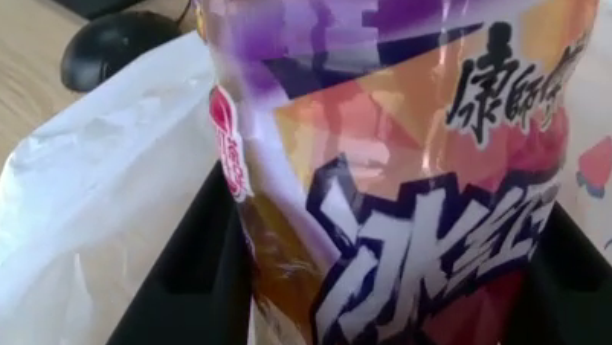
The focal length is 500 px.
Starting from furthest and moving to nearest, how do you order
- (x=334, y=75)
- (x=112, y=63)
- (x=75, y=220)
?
1. (x=112, y=63)
2. (x=75, y=220)
3. (x=334, y=75)

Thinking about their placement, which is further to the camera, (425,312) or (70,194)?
(70,194)

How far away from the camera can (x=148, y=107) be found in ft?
0.612

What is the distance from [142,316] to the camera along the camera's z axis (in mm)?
77

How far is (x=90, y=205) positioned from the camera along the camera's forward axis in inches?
6.44

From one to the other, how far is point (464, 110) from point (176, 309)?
0.170ft

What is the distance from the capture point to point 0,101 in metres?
0.315

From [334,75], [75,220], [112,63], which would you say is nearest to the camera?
[334,75]

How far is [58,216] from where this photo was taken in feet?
0.523

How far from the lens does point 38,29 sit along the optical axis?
37.0cm

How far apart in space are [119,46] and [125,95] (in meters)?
0.159

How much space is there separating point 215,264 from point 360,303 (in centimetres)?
2.8

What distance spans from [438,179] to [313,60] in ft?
0.074

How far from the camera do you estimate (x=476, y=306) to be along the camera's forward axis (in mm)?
79

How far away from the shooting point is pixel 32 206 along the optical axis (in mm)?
160

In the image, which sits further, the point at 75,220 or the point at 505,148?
the point at 75,220

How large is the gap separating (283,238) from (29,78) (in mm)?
315

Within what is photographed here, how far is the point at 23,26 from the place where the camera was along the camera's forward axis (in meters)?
0.372

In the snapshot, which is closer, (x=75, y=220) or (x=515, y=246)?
(x=515, y=246)

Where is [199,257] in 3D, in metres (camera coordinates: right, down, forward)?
(-0.019, 0.015, 0.091)

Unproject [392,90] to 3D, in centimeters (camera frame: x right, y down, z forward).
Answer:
(1.1, -1.0, 6.1)

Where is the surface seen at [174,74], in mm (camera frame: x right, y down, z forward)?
(-51, -38, 197)
